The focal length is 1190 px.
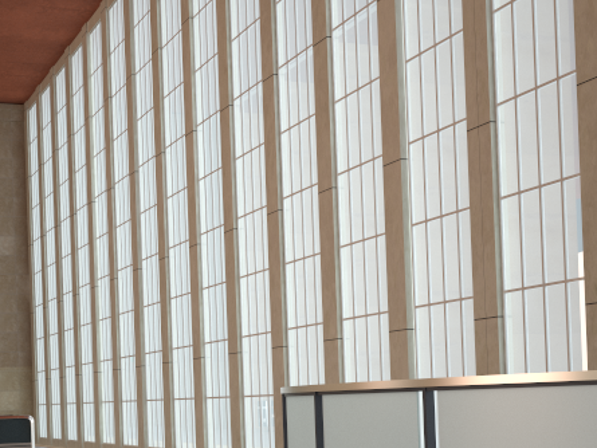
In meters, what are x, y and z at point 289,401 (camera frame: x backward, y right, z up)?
(-15.25, -0.12, -2.30)

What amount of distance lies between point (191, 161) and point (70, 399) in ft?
65.9

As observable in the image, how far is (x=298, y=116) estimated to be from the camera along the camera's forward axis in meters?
30.0

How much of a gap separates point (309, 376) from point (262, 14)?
973 centimetres

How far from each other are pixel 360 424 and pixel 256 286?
789 inches

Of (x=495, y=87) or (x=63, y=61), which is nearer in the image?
(x=495, y=87)

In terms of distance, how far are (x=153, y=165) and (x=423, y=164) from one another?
18909 mm

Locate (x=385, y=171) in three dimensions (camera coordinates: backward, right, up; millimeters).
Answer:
(-25380, 1832, 1090)

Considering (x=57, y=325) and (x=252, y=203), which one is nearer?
(x=252, y=203)

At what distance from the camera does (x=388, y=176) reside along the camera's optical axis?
25.3 meters

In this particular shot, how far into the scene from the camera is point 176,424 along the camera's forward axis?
38.9 meters

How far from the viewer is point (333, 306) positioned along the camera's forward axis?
27563 mm

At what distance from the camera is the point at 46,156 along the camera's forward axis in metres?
58.1

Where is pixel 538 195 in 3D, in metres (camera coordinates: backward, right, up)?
(-20.53, 4.09, 0.47)

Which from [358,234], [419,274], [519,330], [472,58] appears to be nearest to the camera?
[519,330]

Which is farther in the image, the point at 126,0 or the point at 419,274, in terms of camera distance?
the point at 126,0

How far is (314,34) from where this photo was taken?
1139 inches

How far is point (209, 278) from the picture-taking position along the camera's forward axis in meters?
36.0

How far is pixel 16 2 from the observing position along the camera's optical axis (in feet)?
156

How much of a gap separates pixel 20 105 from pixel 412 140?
4159 centimetres

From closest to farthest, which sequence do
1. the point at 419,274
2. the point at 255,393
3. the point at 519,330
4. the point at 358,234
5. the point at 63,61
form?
the point at 519,330, the point at 419,274, the point at 358,234, the point at 255,393, the point at 63,61

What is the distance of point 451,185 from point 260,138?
33.2 ft

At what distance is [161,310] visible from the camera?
1575 inches
